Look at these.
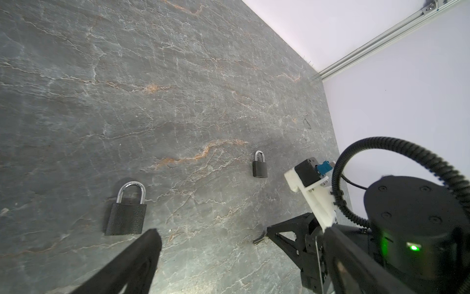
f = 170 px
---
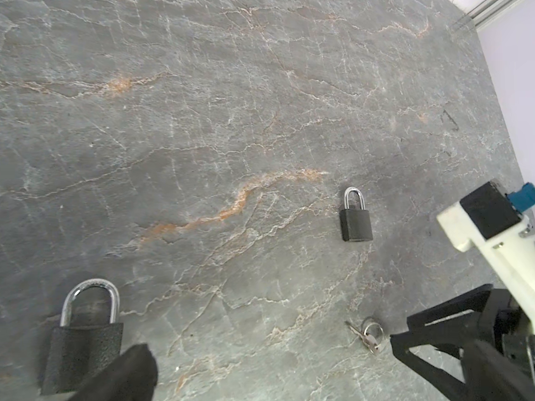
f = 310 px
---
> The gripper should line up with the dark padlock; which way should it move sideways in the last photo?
right
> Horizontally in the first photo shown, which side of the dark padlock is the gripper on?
right
